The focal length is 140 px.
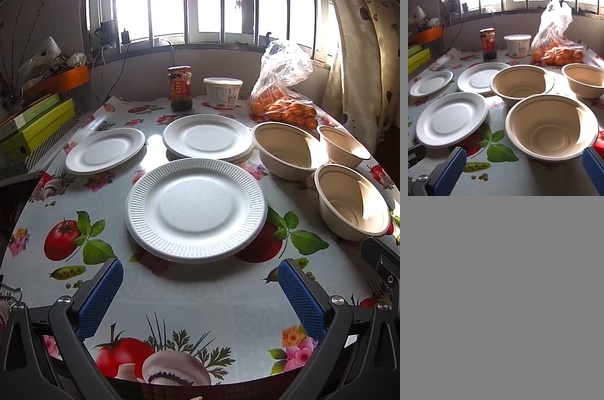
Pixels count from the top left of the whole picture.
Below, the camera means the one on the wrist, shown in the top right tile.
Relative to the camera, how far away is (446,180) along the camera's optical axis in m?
0.073

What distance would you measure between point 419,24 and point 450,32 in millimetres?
236

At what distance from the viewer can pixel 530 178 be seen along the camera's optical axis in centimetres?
16.0

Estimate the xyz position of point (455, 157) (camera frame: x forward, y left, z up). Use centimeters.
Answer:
(9.2, 3.9, -4.3)

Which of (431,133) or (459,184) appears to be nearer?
(459,184)

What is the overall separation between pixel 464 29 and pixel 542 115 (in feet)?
2.644

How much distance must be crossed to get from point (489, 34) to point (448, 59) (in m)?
0.278

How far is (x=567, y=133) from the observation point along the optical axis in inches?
8.26

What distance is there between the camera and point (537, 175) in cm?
16.1

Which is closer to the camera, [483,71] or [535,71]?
[535,71]

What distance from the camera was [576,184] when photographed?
0.450 ft

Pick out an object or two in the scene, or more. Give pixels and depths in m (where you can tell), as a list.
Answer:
- smaller bowl (588, 82)
- wide bowl (521, 83): 0.335 m

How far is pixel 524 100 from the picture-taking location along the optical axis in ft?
0.745

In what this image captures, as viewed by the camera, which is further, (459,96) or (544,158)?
(459,96)

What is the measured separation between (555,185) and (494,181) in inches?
3.25

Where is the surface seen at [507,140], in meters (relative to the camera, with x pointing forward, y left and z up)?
(0.221, -0.002, -0.070)

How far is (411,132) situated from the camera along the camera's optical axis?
0.881ft

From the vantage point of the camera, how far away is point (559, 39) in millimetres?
467
